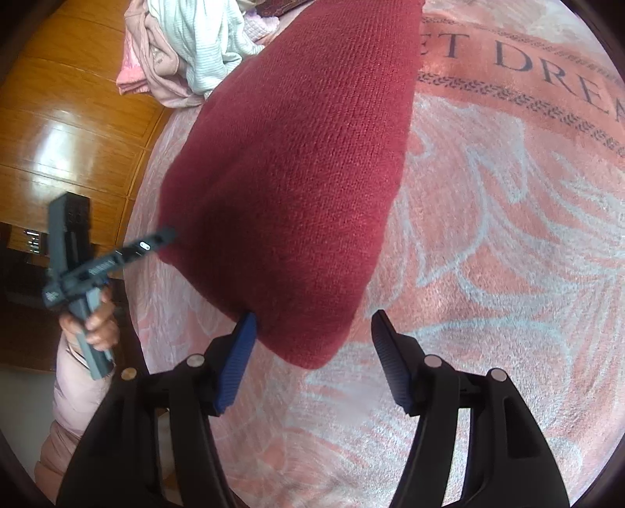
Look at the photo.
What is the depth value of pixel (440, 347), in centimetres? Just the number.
11.2
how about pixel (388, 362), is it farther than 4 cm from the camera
Yes
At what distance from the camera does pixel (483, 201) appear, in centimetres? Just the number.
10.8
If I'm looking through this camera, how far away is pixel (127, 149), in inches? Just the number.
46.8
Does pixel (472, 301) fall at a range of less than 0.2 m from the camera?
Yes
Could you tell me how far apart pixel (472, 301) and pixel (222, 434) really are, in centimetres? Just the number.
28.3
